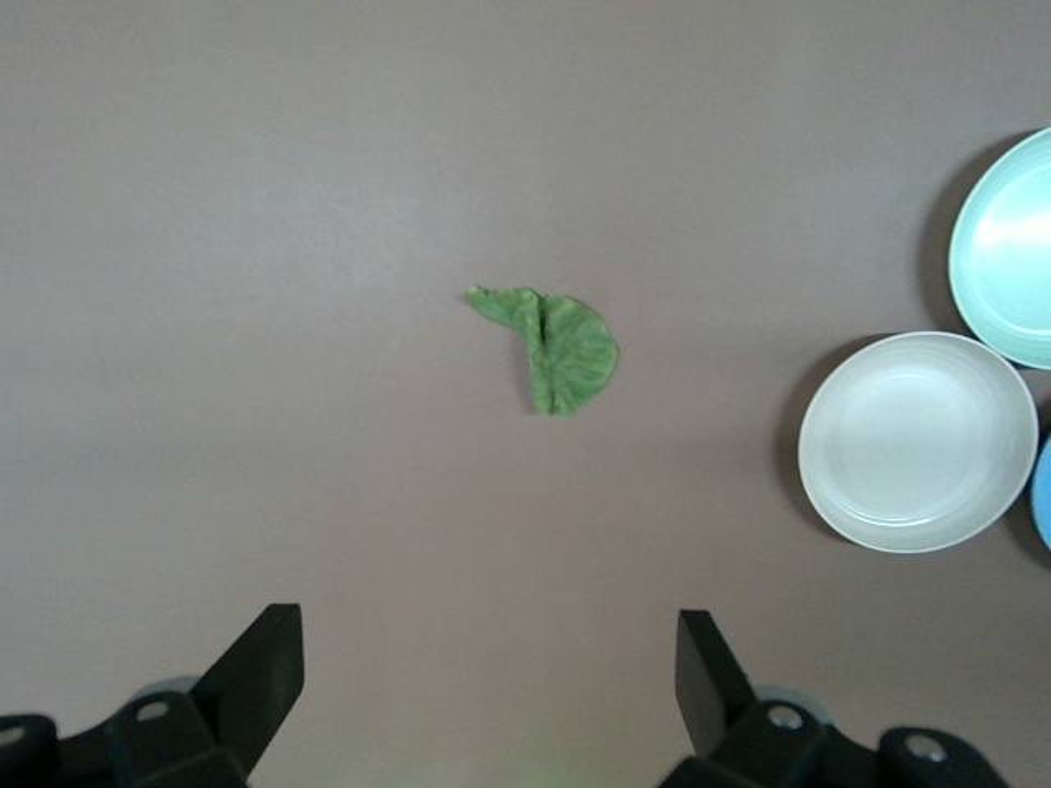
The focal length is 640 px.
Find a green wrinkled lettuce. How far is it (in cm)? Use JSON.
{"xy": [570, 348], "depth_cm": 57.0}
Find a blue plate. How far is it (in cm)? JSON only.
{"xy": [1002, 233], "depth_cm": 52.5}
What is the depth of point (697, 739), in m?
0.13
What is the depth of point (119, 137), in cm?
57.5
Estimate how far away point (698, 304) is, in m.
0.56
